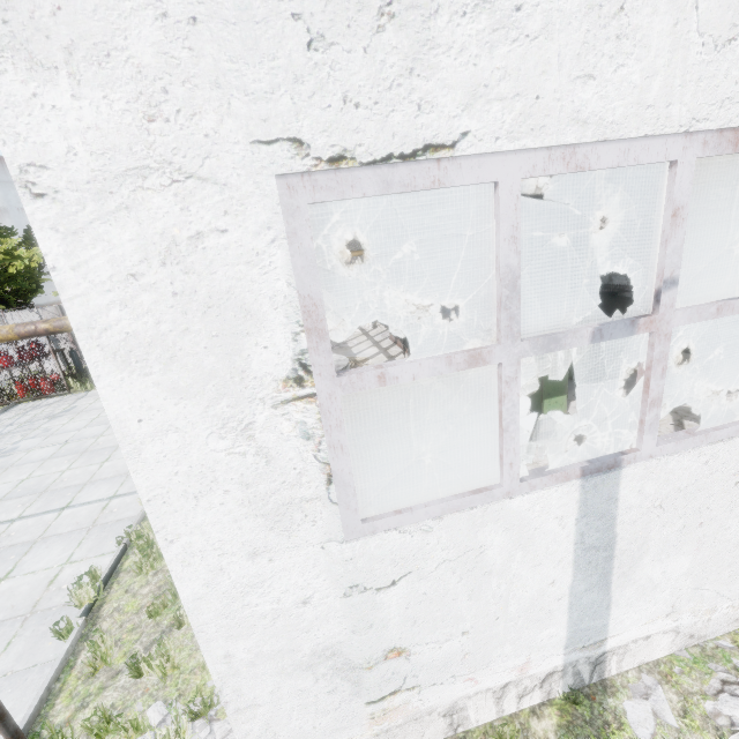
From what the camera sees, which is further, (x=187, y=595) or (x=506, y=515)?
(x=506, y=515)

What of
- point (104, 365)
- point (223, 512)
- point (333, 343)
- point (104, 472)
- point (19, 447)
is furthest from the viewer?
point (333, 343)

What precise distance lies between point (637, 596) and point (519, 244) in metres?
3.80

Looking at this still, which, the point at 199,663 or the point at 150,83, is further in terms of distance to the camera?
the point at 199,663

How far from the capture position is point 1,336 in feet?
9.19

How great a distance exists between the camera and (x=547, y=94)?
7.00ft

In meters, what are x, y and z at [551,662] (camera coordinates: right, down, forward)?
(1.84, 2.97, 3.75)

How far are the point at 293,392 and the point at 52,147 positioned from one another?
167 cm

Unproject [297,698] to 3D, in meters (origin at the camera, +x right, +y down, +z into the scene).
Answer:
(-0.61, 2.79, 3.13)

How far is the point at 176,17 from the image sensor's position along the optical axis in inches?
66.7

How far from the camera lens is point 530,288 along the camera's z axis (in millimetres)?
9680

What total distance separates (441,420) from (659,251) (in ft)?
24.4

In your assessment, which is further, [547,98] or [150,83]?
[547,98]

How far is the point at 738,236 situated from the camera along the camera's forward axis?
419 inches

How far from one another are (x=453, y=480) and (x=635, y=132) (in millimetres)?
6303

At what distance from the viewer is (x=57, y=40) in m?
1.63

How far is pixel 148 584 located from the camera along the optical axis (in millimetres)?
6066

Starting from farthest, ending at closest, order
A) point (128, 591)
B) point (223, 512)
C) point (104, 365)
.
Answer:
point (128, 591)
point (223, 512)
point (104, 365)

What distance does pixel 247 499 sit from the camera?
8.16 feet

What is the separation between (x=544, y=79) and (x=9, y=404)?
2221cm

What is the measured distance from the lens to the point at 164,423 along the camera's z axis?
2.22 meters

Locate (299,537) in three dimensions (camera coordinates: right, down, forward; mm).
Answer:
(-504, 1211, 2664)

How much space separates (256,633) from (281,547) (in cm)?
80
